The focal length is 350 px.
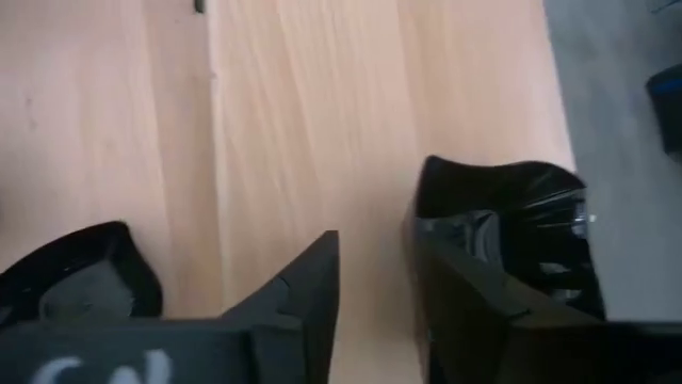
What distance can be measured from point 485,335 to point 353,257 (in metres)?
0.09

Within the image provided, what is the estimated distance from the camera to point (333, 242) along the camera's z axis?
0.309 ft

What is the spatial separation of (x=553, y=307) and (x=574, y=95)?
1.88 m

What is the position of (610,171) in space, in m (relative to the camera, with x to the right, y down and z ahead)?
(1.249, -0.101, 1.596)

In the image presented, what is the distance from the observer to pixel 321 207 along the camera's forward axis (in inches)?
5.81

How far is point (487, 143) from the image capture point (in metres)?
0.19

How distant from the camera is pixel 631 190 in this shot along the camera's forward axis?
5.387 feet

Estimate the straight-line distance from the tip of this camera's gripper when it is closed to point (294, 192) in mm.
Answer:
50

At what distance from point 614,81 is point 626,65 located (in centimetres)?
14.8

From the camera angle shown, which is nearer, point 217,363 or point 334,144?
point 217,363

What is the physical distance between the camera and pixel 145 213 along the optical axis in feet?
0.81

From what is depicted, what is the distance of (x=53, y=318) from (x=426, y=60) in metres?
0.26

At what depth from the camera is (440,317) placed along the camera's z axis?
86 mm

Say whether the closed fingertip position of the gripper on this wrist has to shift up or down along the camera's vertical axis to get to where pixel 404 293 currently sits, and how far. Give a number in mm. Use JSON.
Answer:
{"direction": "down", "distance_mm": 27}

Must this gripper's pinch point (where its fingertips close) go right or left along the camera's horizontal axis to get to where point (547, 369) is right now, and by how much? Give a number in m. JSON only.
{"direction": "right", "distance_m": 0.019}

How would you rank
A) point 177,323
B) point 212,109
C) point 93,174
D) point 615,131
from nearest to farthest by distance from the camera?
1. point 177,323
2. point 212,109
3. point 93,174
4. point 615,131

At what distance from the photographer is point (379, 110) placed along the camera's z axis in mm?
165

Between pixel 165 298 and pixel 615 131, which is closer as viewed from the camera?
pixel 165 298

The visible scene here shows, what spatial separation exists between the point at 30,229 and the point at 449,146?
0.26m

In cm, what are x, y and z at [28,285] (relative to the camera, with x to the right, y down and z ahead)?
(-18.2, 5.4, 20.1)

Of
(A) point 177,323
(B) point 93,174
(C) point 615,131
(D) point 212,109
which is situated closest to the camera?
(A) point 177,323

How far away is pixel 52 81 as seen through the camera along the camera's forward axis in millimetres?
235

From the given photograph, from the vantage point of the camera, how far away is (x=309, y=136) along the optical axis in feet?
0.49

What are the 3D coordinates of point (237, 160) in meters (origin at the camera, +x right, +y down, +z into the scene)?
(-0.041, -0.013, 0.137)

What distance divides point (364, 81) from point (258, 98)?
0.170 ft

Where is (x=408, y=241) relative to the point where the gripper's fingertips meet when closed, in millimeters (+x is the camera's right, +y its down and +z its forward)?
(21, 4, 52)

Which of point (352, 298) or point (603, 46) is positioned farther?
point (603, 46)
